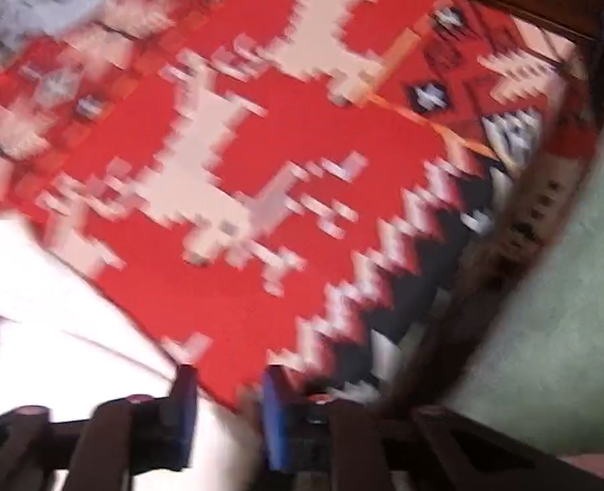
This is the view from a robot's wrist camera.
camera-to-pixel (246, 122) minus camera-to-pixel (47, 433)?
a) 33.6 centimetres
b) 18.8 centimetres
b

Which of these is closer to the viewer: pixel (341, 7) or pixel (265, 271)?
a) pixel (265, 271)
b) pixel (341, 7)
a

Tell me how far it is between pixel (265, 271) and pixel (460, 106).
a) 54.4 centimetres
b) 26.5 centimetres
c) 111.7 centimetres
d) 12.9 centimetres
d

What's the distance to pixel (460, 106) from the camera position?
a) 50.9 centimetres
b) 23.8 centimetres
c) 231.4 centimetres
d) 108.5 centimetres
b

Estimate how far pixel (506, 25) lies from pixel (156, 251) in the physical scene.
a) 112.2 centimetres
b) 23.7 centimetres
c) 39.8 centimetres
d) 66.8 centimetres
b

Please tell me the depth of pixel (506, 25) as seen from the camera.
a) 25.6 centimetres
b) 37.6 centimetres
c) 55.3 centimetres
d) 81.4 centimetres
a

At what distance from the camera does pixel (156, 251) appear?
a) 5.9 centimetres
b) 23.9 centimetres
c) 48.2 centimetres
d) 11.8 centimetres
b

